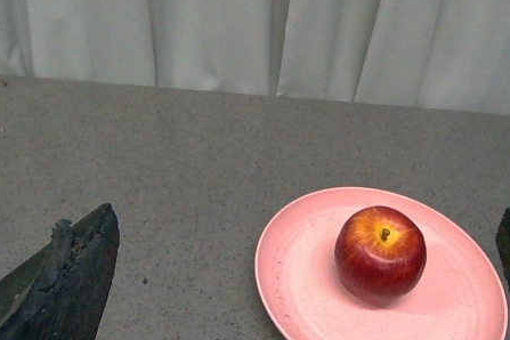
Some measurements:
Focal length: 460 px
- From the camera's perspective, should a hand pushing the apple sideways toward the gripper start on its right or left side?
- right
- Suppose the lens faces north horizontally: is the apple more to the east or west of the image centre?
- east
